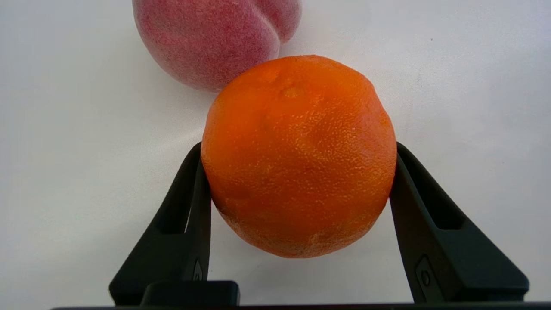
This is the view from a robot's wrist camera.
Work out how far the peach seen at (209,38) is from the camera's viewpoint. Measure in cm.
10.2 cm
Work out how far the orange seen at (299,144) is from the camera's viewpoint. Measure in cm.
7.8 cm
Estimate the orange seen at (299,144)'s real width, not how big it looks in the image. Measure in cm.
6.4 cm
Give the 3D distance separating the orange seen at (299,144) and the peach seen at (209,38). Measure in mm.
57 mm
